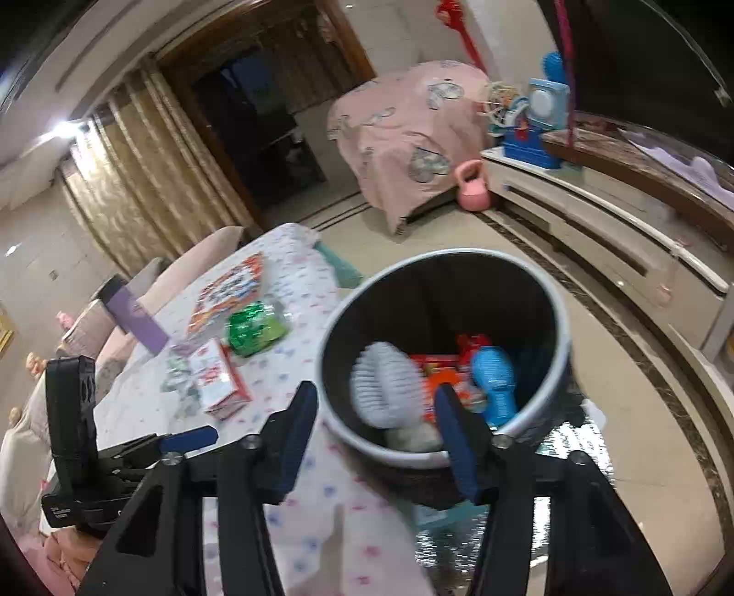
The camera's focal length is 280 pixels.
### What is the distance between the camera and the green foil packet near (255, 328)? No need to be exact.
317 mm

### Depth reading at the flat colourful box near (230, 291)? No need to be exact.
436 mm

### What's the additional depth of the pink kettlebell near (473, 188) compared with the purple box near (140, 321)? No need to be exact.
800 mm

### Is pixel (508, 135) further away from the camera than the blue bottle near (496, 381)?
yes

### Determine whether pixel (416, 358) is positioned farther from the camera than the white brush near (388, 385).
yes

